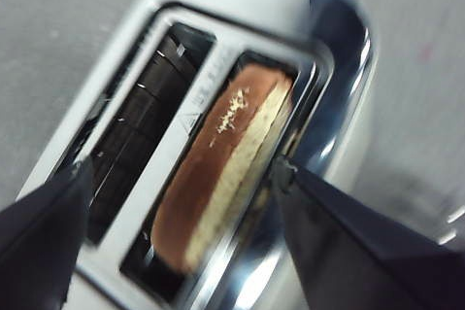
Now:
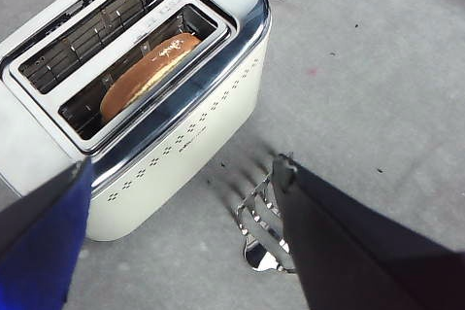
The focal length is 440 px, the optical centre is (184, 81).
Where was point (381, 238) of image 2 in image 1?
on the gripper
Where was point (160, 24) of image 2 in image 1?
[215, 94]
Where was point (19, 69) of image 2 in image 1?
hidden
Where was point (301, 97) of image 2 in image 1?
[426, 92]
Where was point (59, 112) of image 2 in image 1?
[122, 273]
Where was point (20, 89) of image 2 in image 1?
hidden
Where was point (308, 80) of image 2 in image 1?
[425, 65]
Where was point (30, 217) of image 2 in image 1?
on the gripper
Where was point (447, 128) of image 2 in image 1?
out of view
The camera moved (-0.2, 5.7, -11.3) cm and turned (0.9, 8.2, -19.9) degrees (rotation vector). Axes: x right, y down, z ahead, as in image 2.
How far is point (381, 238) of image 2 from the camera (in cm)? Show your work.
Match in image 1: it moves with the camera, so can't triangulate
Depth ≈ 8.3 cm
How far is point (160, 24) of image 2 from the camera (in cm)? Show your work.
Match in image 1: (215, 94)
Lens distortion: small
Corrected for the turn = (215, 94) rotated by (-0.9, -8.2, 19.9) degrees = (146, 100)
Shift in y = 100 − 24 = 76 px
Pixels from centre = 100 − 81 = 19 px
Depth = (focal length × move down − pixels from centre × move ahead) / shift = (440 × 5.7 − 19 × (-11.3)) / 76 = (2508 − (-214.7)) / 76 = 2722.7 / 76 = 35.8 cm
